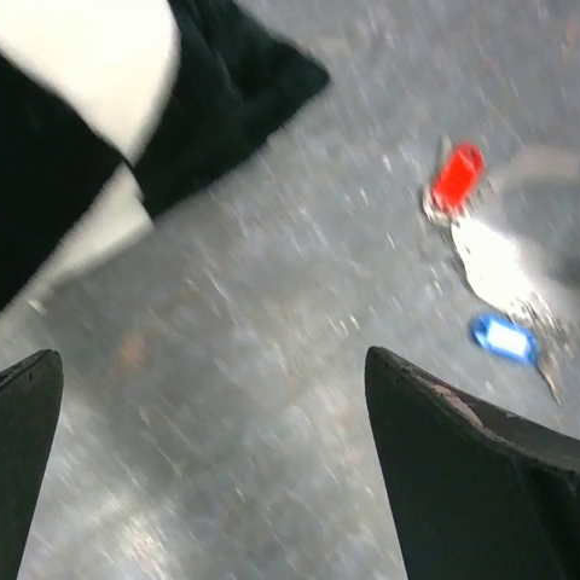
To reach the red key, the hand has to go right.
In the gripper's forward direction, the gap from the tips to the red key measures 18 centimetres.
